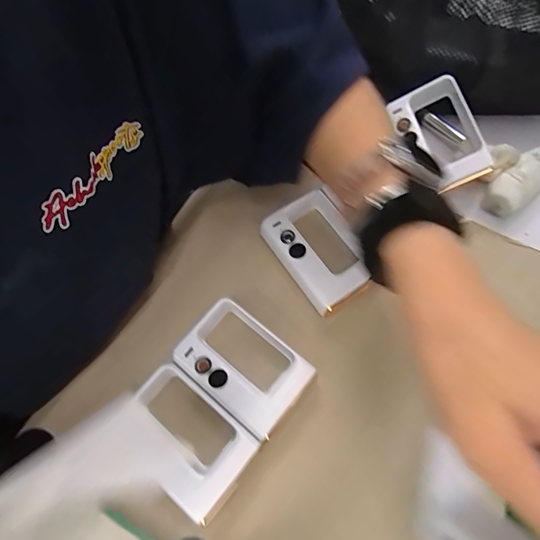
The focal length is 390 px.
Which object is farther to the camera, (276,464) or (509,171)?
(509,171)

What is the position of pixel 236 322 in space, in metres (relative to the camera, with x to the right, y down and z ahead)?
(-0.028, 0.044, 0.332)

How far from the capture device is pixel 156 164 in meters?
0.263

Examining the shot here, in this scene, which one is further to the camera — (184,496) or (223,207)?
(223,207)

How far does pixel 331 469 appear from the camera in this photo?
0.289 metres

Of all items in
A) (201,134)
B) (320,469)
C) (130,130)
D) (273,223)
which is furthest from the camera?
(273,223)

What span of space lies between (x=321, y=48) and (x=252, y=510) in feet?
1.058

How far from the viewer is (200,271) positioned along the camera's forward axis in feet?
1.186

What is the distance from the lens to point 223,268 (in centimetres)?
36.1

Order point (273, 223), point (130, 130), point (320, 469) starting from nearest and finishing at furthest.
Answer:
point (130, 130) → point (320, 469) → point (273, 223)

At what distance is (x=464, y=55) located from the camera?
1.198 ft

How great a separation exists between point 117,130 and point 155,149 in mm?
26

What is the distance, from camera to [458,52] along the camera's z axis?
0.367m

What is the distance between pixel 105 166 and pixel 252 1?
0.413 feet

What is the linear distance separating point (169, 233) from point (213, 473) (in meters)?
0.204

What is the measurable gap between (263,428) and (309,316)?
0.099 metres

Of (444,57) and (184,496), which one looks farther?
(444,57)

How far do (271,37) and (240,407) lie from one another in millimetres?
243

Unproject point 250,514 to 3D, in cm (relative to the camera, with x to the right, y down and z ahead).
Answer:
(-1.4, 17.8, 28.6)

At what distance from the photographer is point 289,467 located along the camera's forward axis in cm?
29.7

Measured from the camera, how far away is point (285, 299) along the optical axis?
13.58 inches

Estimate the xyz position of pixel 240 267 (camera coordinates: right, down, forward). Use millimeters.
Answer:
(-27, -2, 359)

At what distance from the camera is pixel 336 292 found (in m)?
0.312
